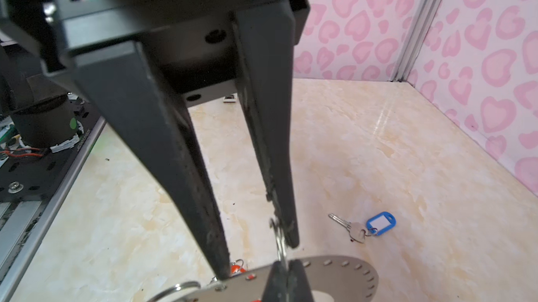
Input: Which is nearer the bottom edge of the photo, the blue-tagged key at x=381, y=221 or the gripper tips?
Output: the gripper tips
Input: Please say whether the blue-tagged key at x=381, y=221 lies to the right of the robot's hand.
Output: yes
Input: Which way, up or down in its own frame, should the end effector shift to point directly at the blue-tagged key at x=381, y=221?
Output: down
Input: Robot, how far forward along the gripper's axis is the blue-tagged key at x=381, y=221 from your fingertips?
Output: about 7.8 inches
